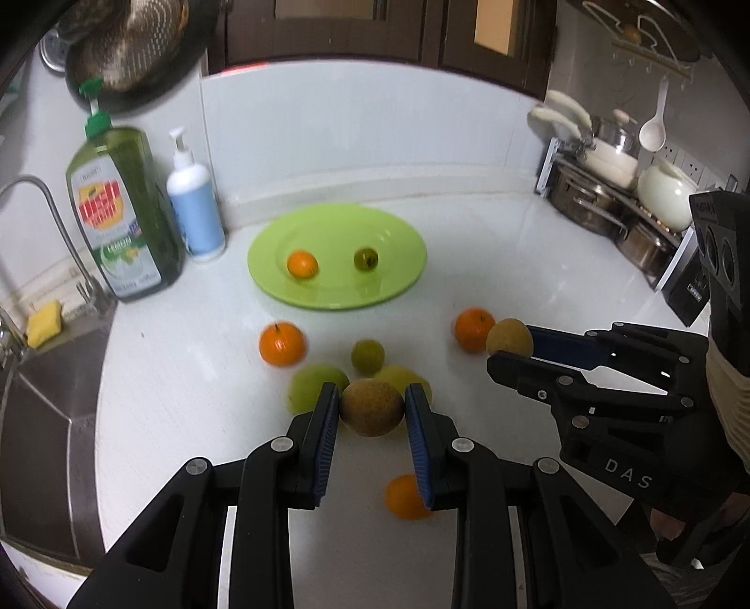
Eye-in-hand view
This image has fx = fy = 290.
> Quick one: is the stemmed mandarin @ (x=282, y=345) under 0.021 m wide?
No.
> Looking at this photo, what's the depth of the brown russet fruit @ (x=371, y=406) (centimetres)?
The camera is 11.1 cm from the brown russet fruit @ (x=371, y=406).
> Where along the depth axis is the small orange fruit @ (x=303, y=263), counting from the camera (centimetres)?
Looks like 30.8 cm.
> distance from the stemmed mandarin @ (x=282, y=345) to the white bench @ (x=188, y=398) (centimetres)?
It's about 10.7 cm.
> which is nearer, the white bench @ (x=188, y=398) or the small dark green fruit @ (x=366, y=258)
The white bench is closer.
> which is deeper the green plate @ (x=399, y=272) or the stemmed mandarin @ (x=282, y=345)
It's the green plate.
